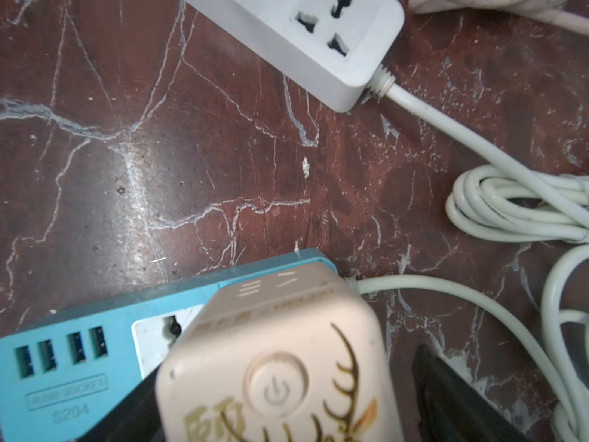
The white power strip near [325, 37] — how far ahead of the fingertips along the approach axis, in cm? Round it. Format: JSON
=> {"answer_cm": 8}
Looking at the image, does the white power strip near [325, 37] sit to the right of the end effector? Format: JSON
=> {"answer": true}
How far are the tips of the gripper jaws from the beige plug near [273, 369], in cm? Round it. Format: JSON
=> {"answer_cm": 4}
